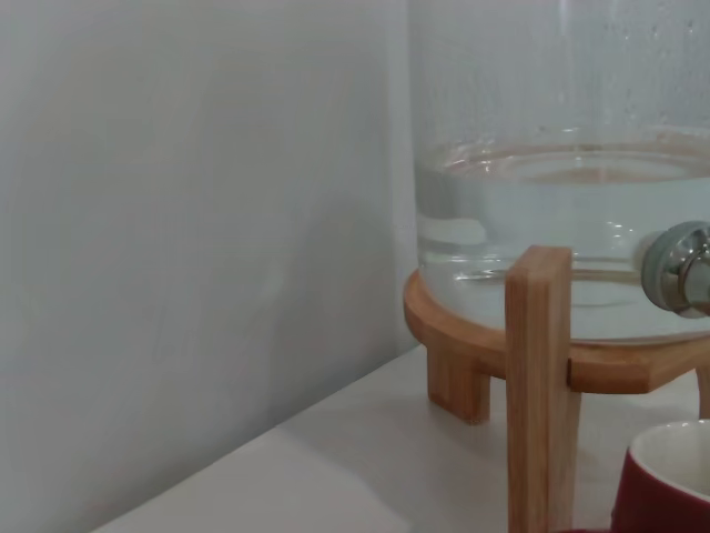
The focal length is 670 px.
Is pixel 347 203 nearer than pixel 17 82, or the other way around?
pixel 17 82

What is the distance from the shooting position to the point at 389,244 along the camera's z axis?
17.98 inches

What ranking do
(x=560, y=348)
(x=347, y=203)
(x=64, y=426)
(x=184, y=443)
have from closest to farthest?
(x=560, y=348)
(x=64, y=426)
(x=184, y=443)
(x=347, y=203)

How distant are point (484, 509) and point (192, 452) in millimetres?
157

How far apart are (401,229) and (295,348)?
4.50 inches

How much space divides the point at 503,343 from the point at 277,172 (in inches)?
6.96

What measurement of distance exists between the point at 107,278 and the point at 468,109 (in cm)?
17.9

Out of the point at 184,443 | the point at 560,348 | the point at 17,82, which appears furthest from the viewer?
the point at 184,443

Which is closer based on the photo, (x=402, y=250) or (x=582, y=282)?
(x=582, y=282)

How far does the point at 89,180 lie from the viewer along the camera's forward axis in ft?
0.98

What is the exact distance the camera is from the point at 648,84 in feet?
0.88

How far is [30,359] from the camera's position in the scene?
295 millimetres

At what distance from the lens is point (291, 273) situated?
0.40 meters

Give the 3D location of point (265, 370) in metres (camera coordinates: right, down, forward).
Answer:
(-0.048, 0.059, 0.396)

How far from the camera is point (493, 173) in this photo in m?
0.26

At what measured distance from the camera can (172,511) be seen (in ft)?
1.08

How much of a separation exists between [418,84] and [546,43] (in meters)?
0.05

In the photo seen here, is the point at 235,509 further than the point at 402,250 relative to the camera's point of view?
No

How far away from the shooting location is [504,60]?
0.871ft

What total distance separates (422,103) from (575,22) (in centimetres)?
6.7

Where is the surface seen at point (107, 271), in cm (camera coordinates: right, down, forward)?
(-11.1, 0.1, 31.3)

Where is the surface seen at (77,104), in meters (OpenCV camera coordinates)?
(-0.114, -0.070, 0.289)

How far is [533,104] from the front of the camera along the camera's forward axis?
0.27 meters
